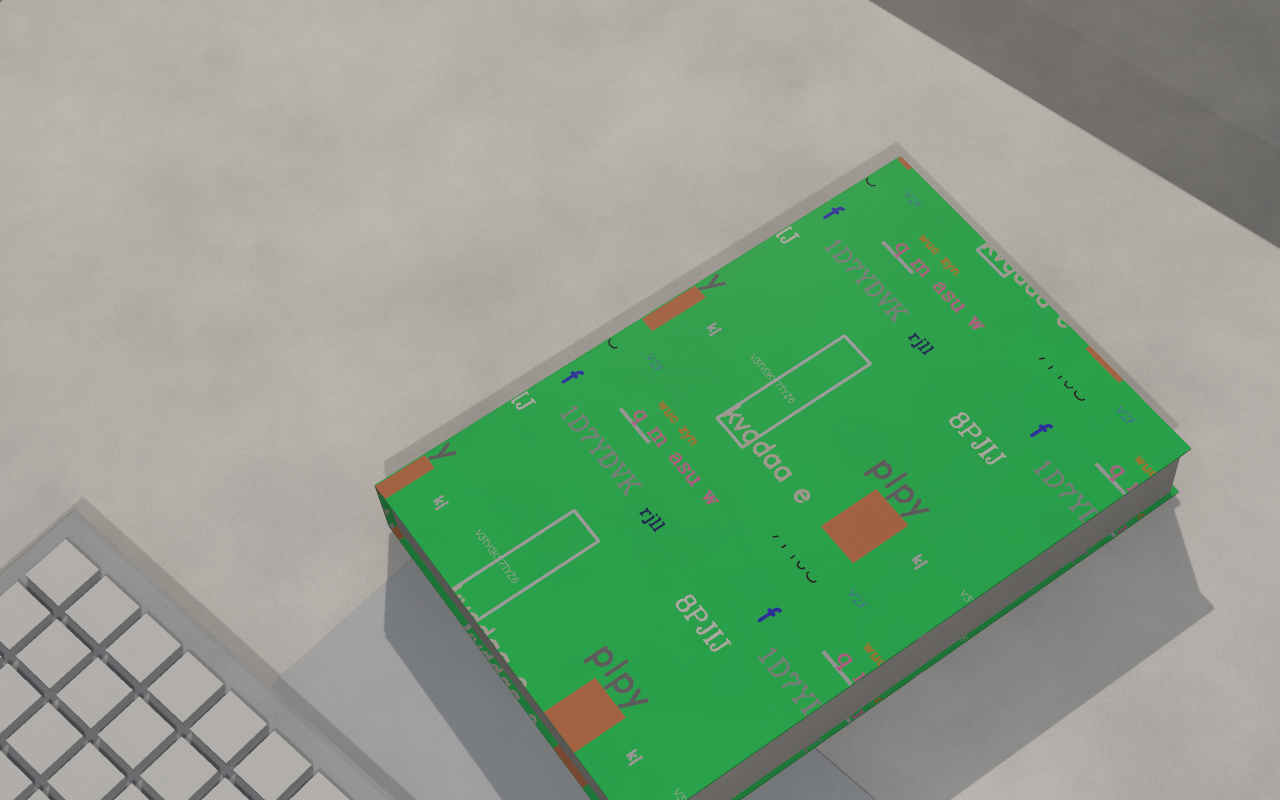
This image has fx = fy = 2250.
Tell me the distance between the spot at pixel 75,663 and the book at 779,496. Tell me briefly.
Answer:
Straight line: 21.3 centimeters.
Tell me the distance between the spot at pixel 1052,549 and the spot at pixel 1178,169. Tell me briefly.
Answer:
Straight line: 108.9 centimeters.
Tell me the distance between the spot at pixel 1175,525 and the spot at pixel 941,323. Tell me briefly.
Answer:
Straight line: 9.3 centimeters.
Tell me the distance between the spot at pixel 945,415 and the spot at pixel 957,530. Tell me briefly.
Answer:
Straight line: 3.9 centimeters.
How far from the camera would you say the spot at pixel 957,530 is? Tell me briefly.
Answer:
Approximately 65.3 centimeters.
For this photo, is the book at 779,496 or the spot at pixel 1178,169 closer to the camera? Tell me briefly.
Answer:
Should be the book at 779,496.
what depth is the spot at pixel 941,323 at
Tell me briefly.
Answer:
Looks like 69.0 centimeters.
